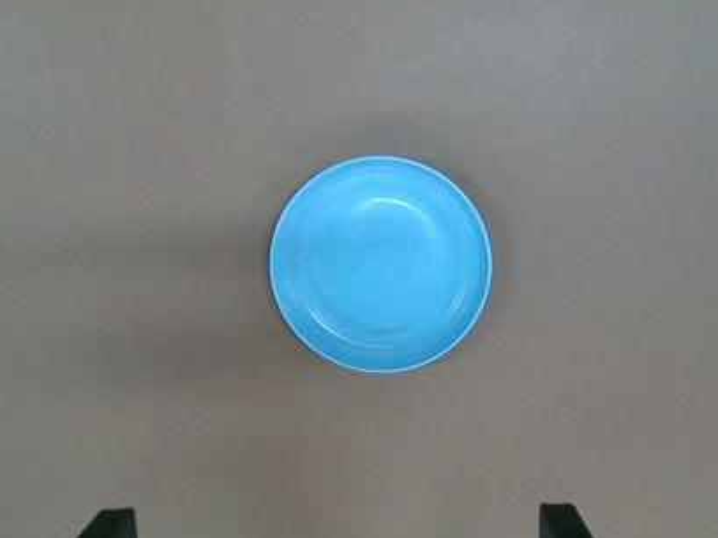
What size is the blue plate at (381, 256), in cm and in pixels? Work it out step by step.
True size: about 19.7 cm
Edges: (270, 264), (491, 264)
Apparent size = 491 - 270 = 221 px
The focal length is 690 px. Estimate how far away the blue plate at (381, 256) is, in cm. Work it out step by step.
Distance = focal length * true size / apparent size = 690 * 19.7 / 221 = 61.5 cm
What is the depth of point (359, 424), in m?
0.666
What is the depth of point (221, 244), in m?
0.633
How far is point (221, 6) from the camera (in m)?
0.589
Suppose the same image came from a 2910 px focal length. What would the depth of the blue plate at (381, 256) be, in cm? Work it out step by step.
Distance = focal length * true size / apparent size = 2910 * 19.7 / 221 = 259.4 cm
